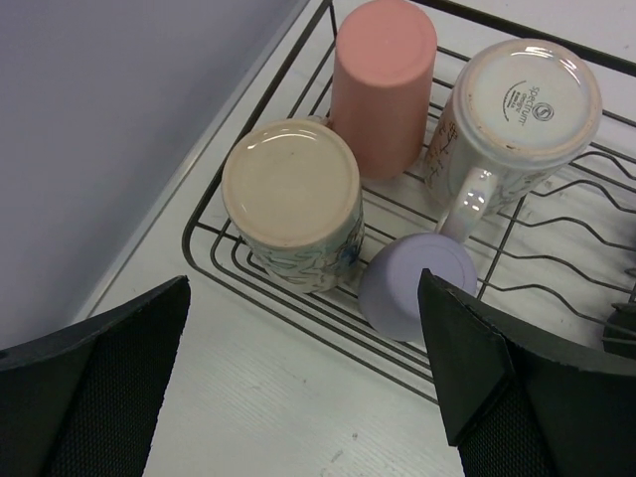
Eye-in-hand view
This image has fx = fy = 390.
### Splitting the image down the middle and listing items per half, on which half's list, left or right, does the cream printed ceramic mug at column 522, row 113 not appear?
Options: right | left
left

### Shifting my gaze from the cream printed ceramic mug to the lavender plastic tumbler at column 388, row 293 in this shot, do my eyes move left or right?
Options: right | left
left

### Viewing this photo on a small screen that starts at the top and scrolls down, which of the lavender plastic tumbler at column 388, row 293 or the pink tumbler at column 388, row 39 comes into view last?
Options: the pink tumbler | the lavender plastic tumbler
the lavender plastic tumbler

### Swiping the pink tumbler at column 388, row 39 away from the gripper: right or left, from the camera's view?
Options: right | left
right

